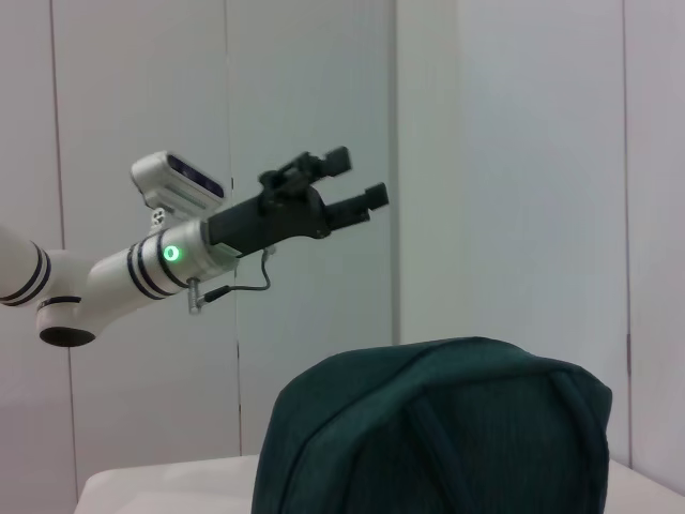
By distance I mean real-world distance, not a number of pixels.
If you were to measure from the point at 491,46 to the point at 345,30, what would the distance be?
567 mm

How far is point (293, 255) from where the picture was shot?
4.860 ft

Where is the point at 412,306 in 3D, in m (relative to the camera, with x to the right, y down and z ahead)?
(0.135, 0.101, 1.385)

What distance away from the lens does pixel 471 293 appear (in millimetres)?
1067

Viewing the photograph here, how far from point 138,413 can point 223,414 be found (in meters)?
0.186

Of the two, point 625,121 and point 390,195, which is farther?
point 390,195

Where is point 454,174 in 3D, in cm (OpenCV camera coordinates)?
(18.5, -15.1, 114.5)

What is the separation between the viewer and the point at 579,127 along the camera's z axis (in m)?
0.779

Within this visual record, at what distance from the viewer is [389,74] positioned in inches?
57.44

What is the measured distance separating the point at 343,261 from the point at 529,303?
0.646 m

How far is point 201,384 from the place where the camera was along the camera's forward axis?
147.5 cm

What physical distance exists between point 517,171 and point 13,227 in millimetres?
1084

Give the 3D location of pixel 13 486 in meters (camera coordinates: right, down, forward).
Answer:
(-0.745, 0.503, 1.447)

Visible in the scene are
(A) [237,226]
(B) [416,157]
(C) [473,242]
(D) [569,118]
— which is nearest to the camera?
(A) [237,226]

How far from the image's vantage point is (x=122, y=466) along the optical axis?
1.467 metres

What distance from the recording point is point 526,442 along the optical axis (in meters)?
0.367

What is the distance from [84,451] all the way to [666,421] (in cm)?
123.3

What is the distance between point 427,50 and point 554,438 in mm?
1033

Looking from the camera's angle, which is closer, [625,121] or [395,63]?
[625,121]

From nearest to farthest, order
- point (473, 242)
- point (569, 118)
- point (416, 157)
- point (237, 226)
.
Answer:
point (237, 226) → point (569, 118) → point (473, 242) → point (416, 157)

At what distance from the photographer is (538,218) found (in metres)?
0.869

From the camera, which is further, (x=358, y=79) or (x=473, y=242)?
(x=358, y=79)

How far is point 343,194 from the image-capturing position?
1.476m
